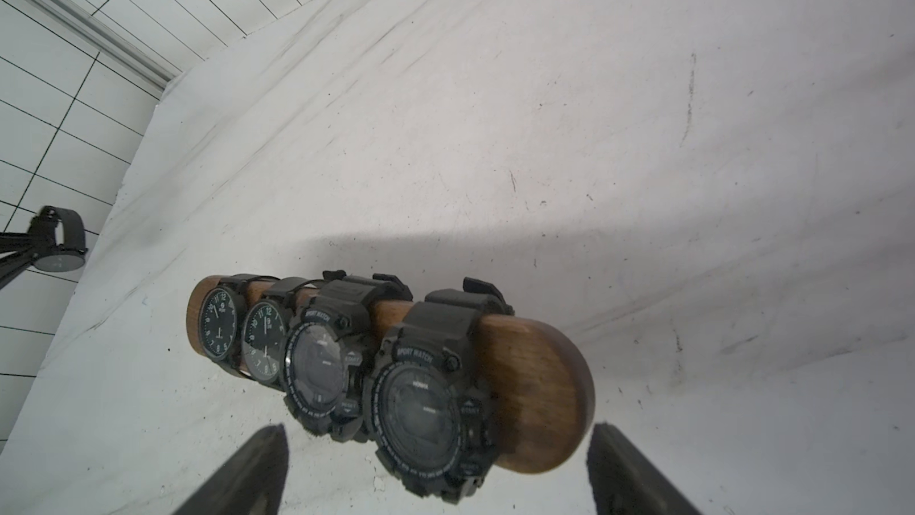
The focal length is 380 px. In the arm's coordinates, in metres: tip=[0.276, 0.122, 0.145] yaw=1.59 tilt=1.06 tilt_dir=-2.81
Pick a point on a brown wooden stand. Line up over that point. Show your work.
Brown wooden stand: at (536, 370)
Spot straight below the gripper: (506, 451)
Offset right in the image ≈ 0.014 m
Offset up in the image ≈ 0.024 m
Image right, in the arm's axes = (cos(yaw), sin(yaw)) = (cos(1.59), sin(1.59)) = (-0.019, 1.000)
Image up, in the arm's axes = (-sin(yaw), cos(yaw)) = (-1.000, -0.019)
Move = offset right * image right + offset up * image up = 0.014 * (-0.019, 1.000) + 0.024 * (-1.000, -0.019) = (-0.024, 0.014) m
New position = tip + move = (0.276, 0.122) + (-0.024, 0.014) = (0.252, 0.136) m
Length of the move = sqrt((-0.024)^2 + 0.014^2) = 0.028 m
Lined up before the move (within 0.02 m)? 0.028 >= 0.02, so no
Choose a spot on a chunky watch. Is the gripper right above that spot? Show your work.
Chunky watch: at (225, 302)
Spot straight below the gripper: (506, 451)
Offset right in the image ≈ -0.169 m
Offset up in the image ≈ 0.075 m
Image right, in the arm's axes = (cos(yaw), sin(yaw)) = (cos(1.59), sin(1.59)) = (-0.019, 1.000)
Image up, in the arm's axes = (-sin(yaw), cos(yaw)) = (-1.000, -0.019)
Move = offset right * image right + offset up * image up = -0.169 * (-0.019, 1.000) + 0.075 * (-1.000, -0.019) = (-0.072, -0.170) m
New position = tip + move = (0.276, 0.122) + (-0.072, -0.170) = (0.204, -0.048) m
Length of the move = sqrt((-0.072)^2 + (-0.170)^2) = 0.185 m
Lined up (within 0.02 m)? 0.185 >= 0.02, so no
